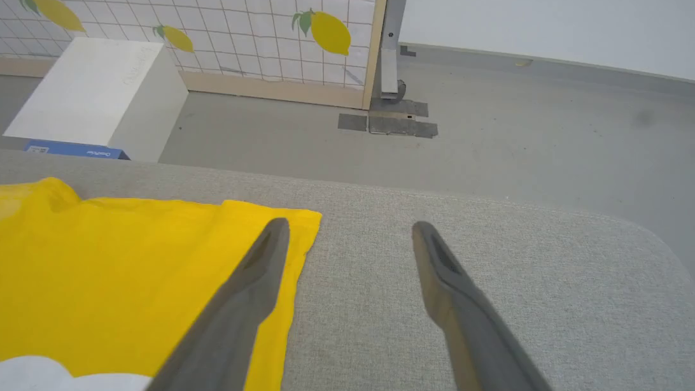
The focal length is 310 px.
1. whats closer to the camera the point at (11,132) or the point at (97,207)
Closer: the point at (97,207)
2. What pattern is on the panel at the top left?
It has a grid of thin dark lines on white, with yellow lemons and green leaves.
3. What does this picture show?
A two-fingered gripper is held over a grey surface with a bright yellow cloth lying on its left side.
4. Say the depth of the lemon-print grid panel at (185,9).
I'd say 61.5 centimetres.
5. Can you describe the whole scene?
Two dark gripper fingers reach in from the bottom over a grey, speckled surface with a rounded corner, where a yellow cloth with some white on it lies at the left. Beyond the surface is a grey floor with a white box and a lemon-patterned panel at the upper left. Strips of grey tape are stuck to the floor near the end of the panel, and a plain white surface runs along the top right.
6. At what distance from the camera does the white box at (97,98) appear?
The depth is 60.6 centimetres.
